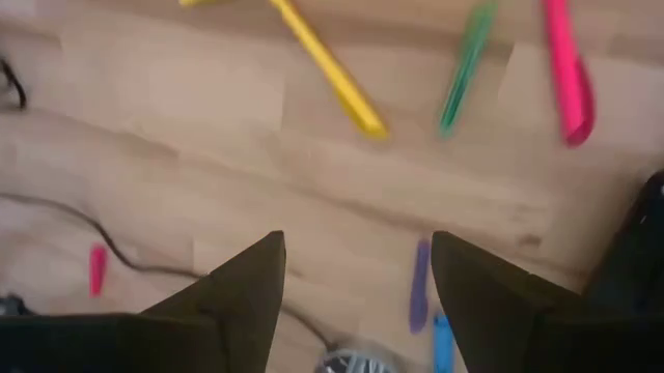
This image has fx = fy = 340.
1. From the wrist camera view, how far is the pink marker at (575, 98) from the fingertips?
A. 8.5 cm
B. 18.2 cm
B
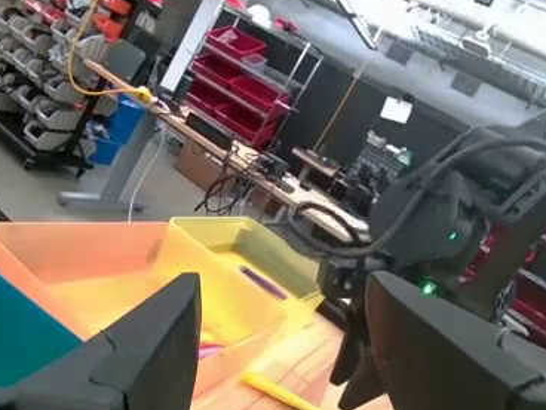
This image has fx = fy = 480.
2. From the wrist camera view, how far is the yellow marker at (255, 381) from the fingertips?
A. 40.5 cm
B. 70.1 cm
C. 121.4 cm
A
